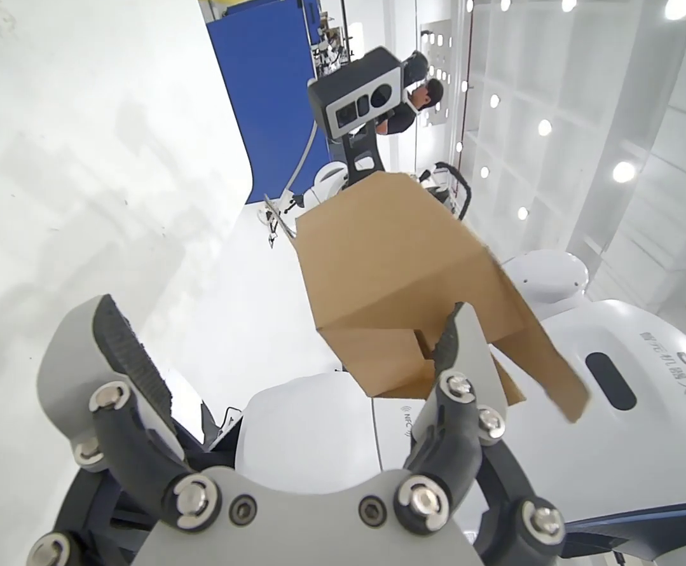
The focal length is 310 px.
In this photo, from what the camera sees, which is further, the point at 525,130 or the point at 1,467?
the point at 525,130

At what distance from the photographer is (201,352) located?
1.532 metres

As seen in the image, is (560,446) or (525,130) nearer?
(560,446)

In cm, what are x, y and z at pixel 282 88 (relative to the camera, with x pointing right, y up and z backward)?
(-19.9, 64.6, -100.8)

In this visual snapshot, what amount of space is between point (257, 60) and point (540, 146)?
6349 millimetres

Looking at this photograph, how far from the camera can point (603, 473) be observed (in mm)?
298

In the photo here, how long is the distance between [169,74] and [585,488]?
0.653 metres

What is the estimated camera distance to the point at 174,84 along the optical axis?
1.180 ft

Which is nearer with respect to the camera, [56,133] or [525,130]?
[56,133]

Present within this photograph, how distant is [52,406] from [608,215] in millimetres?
6493

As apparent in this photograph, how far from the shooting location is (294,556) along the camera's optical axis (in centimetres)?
4.9

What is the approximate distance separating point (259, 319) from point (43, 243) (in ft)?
8.036

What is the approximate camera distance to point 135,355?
0.262 ft

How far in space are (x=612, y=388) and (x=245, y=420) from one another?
1.491ft

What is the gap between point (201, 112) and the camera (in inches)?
16.72

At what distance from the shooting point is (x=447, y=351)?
0.113m

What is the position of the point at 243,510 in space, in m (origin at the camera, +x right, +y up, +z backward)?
(-0.020, -0.046, -0.056)

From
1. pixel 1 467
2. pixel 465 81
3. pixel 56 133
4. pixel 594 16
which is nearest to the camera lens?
pixel 1 467

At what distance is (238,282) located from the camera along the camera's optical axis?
221.5 cm

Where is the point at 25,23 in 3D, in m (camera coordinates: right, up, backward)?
(-0.213, 0.179, -0.169)

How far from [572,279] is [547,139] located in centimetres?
646.5

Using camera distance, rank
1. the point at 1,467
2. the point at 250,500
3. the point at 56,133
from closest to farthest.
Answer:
the point at 250,500 → the point at 1,467 → the point at 56,133

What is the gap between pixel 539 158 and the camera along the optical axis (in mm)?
5806
